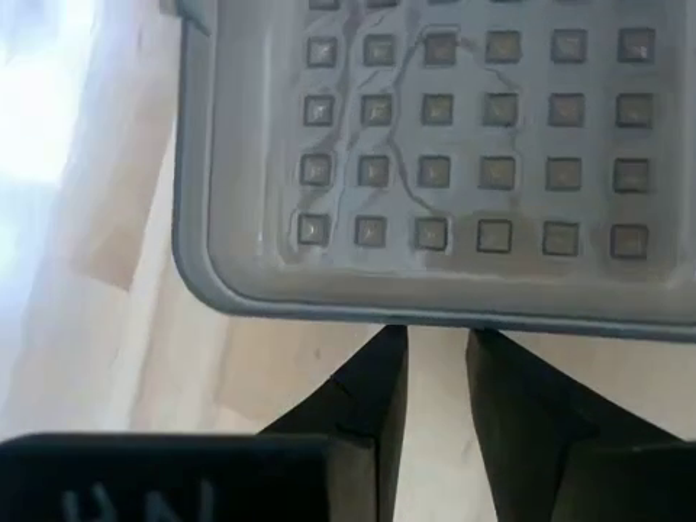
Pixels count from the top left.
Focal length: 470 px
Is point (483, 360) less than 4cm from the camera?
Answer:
nope
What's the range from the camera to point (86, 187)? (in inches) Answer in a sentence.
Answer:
In this image, the depth of point (86, 187) is roughly 7.7in.
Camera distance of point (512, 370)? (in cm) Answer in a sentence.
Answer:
Point (512, 370) has a depth from the camera of 7.5cm.
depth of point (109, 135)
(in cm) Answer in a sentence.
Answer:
In this image, the depth of point (109, 135) is roughly 19.2cm.
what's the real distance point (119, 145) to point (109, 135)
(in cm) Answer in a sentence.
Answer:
Between point (119, 145) and point (109, 135), the distance is 0.7cm.
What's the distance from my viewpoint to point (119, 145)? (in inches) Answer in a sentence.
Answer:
Measured from the camera, point (119, 145) is 7.5in away.
